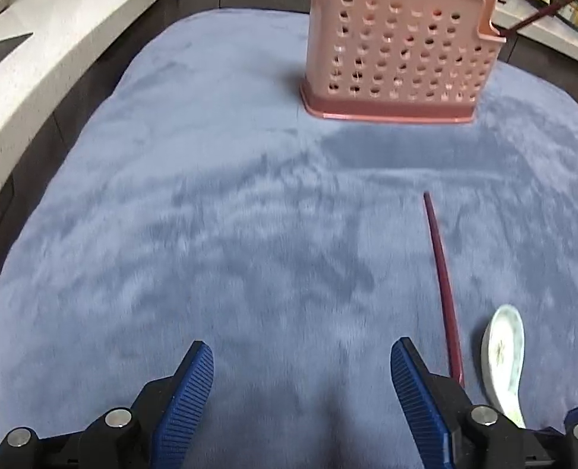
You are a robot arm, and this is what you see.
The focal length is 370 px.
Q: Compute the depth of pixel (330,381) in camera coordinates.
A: Pixel (330,381) sits about 0.182 m away.
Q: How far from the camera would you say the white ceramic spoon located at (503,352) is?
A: The depth is 0.191 m.
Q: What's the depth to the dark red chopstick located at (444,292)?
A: The camera is 0.219 m from the dark red chopstick located at (444,292).
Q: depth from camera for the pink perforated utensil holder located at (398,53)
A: Close to 0.275 m.
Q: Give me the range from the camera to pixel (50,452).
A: About 0.063 m.
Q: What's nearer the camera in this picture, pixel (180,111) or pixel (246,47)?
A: Pixel (180,111) is closest.
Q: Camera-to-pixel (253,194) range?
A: Its depth is about 0.257 m.
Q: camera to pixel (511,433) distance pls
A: 0.060 m from the camera.
